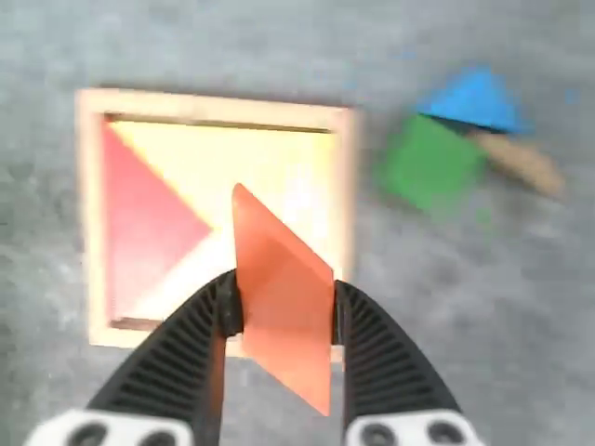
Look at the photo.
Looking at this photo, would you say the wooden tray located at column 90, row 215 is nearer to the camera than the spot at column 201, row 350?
no
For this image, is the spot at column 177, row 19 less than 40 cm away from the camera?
yes
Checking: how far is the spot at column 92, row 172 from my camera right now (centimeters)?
19.4 cm
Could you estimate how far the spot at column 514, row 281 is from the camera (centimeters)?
20.4 cm
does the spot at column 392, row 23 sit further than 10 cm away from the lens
yes
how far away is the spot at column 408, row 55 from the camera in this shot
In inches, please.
7.3 in
